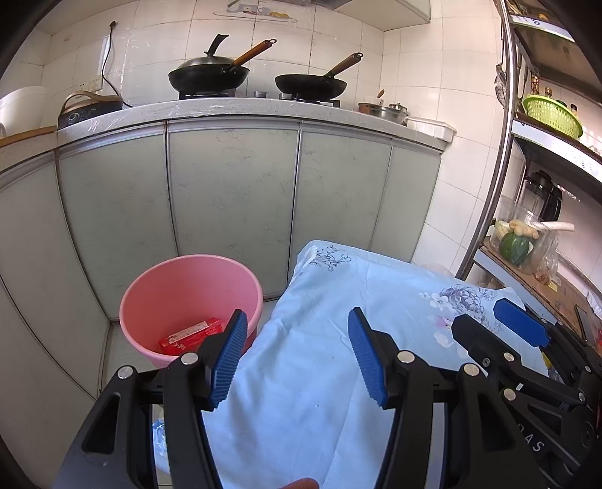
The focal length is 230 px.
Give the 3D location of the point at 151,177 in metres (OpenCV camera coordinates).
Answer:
(-0.414, -0.219, 0.530)

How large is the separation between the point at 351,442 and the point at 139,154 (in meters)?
0.74

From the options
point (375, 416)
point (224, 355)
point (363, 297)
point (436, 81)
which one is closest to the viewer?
point (224, 355)

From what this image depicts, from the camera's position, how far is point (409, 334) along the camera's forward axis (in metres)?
0.30

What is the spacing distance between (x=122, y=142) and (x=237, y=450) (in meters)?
0.70

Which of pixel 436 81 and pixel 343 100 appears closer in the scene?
pixel 436 81

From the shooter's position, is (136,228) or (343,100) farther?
(343,100)

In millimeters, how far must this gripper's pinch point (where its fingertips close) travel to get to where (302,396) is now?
142

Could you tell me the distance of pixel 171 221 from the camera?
0.62m

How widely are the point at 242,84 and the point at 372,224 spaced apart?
95.1 cm

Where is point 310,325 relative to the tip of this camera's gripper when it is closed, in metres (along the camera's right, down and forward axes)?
(0.015, 0.060, 0.171)

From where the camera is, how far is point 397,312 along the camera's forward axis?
33.6 cm

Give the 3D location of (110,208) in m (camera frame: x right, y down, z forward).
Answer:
(-0.560, -0.138, 0.509)

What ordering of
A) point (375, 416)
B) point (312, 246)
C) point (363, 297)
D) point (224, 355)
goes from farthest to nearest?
point (312, 246), point (363, 297), point (375, 416), point (224, 355)

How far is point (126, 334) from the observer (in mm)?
222

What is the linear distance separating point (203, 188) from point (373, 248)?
0.79 meters

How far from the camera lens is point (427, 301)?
1.189 ft

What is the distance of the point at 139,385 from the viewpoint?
0.197ft

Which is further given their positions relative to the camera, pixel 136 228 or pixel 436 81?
pixel 436 81

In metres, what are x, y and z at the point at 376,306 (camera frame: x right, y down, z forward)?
(0.121, 0.080, 0.345)

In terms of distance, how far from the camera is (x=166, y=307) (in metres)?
0.38

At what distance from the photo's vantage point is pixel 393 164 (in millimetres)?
844

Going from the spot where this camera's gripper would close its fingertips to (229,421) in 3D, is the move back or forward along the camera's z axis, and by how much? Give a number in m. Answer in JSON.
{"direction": "forward", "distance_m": 0.040}

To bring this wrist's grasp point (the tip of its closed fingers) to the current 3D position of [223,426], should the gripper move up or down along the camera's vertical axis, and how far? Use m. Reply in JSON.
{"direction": "down", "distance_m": 0.124}

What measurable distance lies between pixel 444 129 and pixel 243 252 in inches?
40.14

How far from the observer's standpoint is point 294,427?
18.1cm

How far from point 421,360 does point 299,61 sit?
1.39 metres
